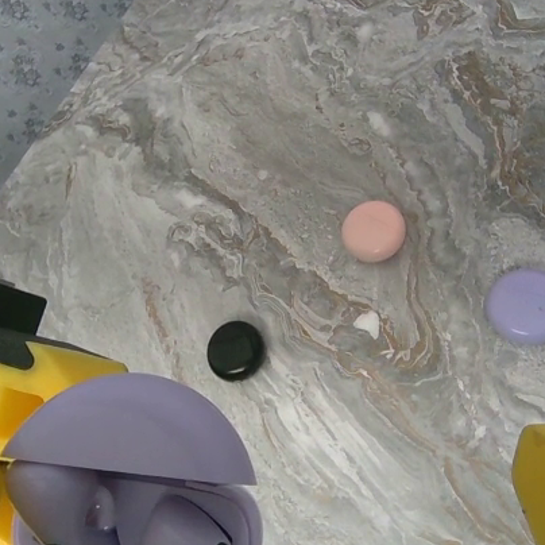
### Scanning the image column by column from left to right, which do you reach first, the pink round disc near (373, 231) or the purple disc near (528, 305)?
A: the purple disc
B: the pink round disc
B: the pink round disc

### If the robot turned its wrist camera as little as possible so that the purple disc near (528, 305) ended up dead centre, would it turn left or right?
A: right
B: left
A: right

